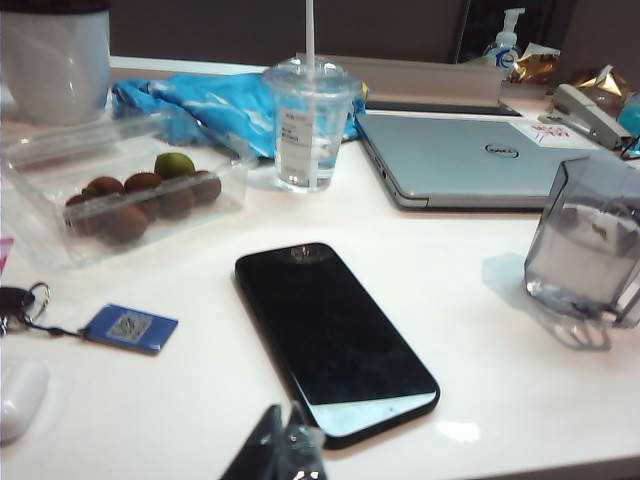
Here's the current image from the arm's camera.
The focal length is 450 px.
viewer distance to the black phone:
29 cm
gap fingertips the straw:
42 cm
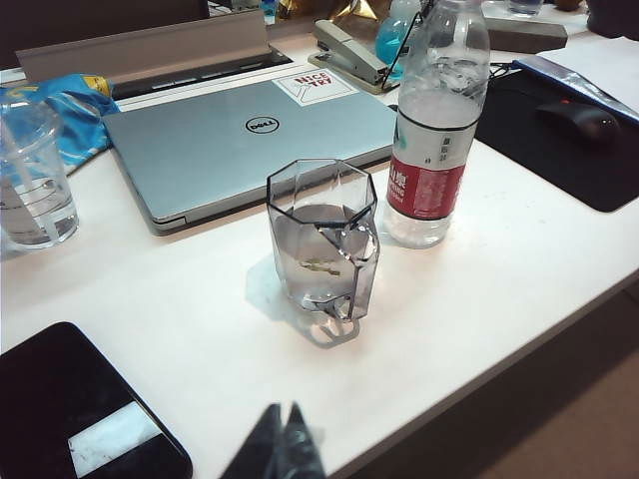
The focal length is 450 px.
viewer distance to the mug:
30 cm
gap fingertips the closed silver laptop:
44 cm
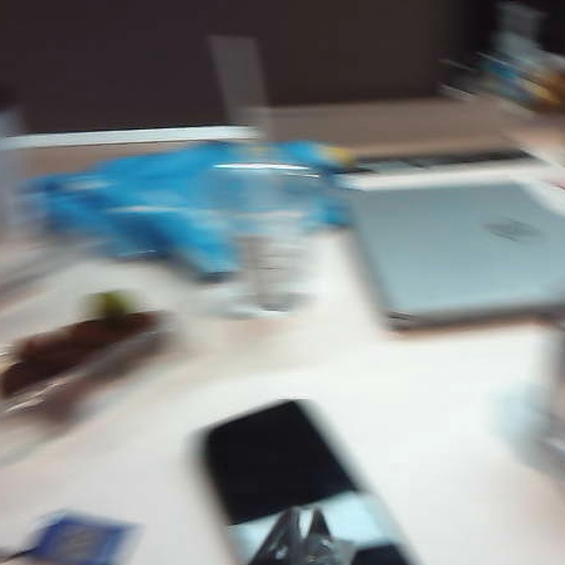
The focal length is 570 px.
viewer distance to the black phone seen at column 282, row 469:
35 cm
